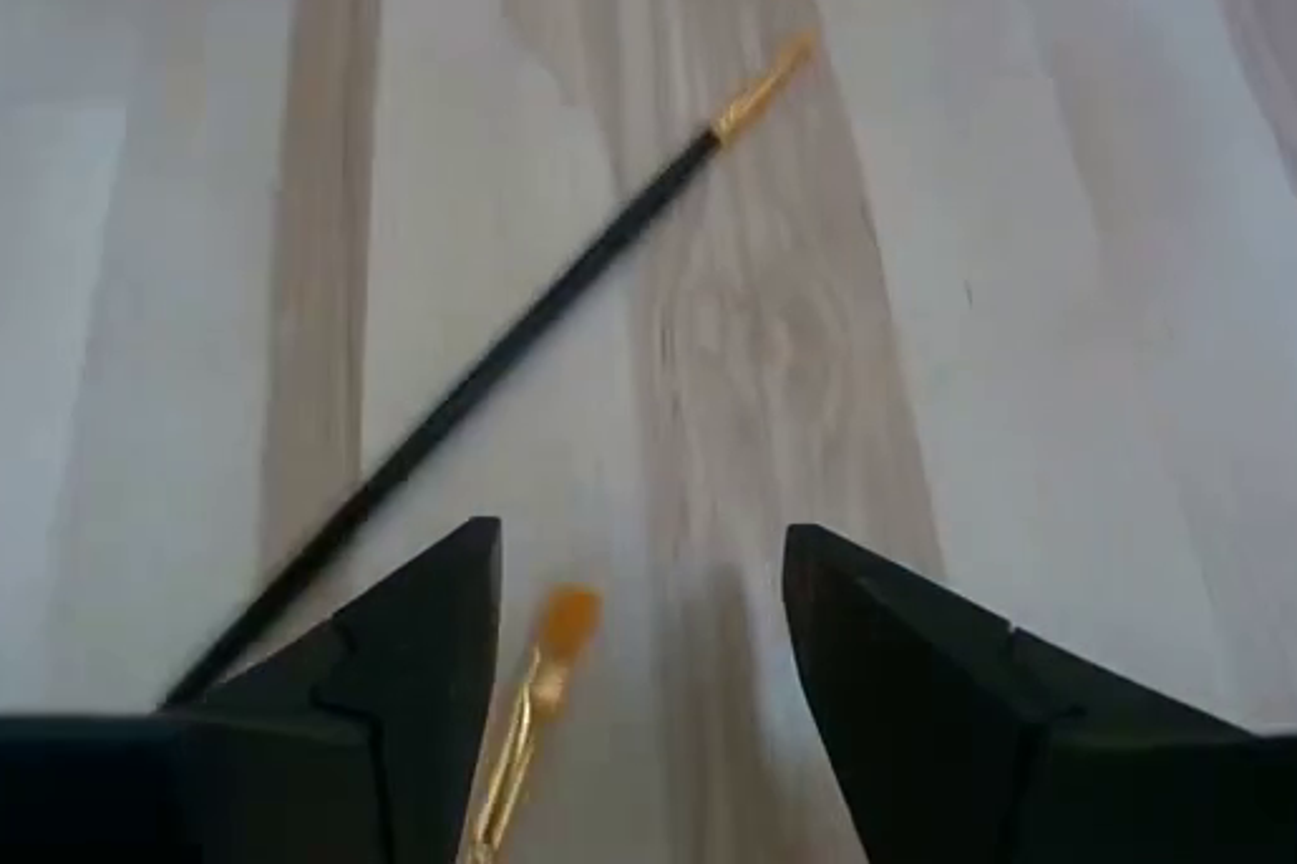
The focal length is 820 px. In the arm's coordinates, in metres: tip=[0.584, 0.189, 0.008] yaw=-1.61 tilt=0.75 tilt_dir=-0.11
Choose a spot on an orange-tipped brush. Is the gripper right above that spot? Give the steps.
Orange-tipped brush: pixel (532, 716)
Spot straight below the gripper: (635, 574)
Offset right in the image ≈ -0.014 m
Offset up in the image ≈ -0.021 m
Image right, in the arm's axes = (cos(yaw), sin(yaw)) = (cos(-1.61), sin(-1.61)) = (-0.039, -0.999)
Image up, in the arm's axes = (-sin(yaw), cos(yaw)) = (0.999, -0.039)
Move = offset right · image right + offset up · image up = -0.014 · (-0.039, -0.999) + (-0.021) · (0.999, -0.039) = (-0.020, 0.015) m
New position = tip + move = (0.584, 0.189) + (-0.020, 0.015) = (0.564, 0.204) m
Distance to move = √((-0.020)² + 0.015²) = 0.025 m
Lined up (within 0.02 m)? 0.025 ≥ 0.02, so no
